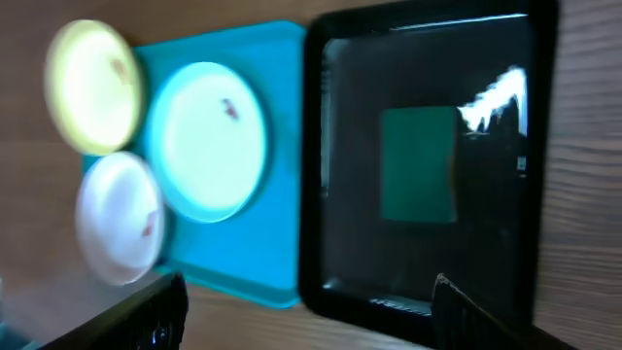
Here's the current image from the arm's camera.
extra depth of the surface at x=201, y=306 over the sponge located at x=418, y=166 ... 6 inches.
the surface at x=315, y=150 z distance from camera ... 12 inches.
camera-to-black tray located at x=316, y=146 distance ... 12 inches.
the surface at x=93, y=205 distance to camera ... 19 inches.
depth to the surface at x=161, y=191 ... 16 inches.
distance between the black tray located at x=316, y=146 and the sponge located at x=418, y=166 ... 4 inches.
